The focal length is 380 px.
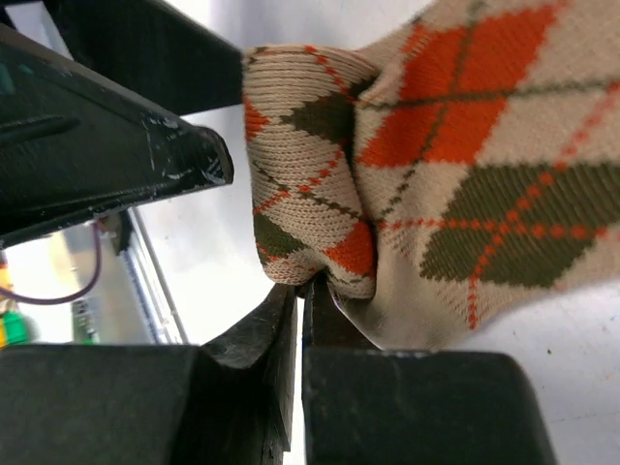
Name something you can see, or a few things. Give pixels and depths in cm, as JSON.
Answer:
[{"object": "argyle sock", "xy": [320, 194], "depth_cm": 10.6}]

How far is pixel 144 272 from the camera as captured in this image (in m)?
0.39

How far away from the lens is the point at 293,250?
118 millimetres

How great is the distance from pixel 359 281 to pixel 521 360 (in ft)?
0.17

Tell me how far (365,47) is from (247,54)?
0.04 meters

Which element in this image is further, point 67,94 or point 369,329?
point 369,329

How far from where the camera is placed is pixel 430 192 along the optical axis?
104 mm

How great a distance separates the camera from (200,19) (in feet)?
0.67

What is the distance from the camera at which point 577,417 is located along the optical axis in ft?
0.31

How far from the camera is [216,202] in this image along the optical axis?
0.23 meters

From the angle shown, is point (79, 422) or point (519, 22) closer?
point (79, 422)

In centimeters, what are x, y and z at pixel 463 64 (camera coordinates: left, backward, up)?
(-3.4, -8.8, 3.9)

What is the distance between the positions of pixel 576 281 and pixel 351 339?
2.13 inches

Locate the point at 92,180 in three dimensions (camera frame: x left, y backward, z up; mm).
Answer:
(56, -94, 12)

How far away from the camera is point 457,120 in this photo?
93 millimetres

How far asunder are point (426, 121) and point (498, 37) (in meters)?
0.02

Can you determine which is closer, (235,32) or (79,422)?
(79,422)

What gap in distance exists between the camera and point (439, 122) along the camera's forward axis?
0.10m
